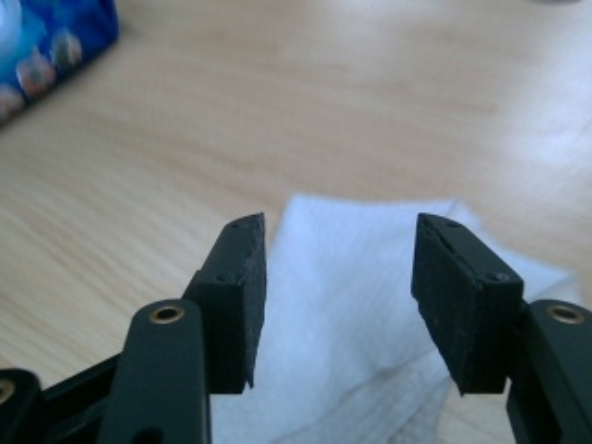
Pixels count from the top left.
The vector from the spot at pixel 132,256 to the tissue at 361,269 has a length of 9.2 centimetres.
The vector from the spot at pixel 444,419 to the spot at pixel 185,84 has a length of 21.3 centimetres.
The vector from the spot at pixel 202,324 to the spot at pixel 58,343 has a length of 10.7 centimetres.
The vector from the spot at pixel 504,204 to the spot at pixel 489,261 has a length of 10.7 centimetres.
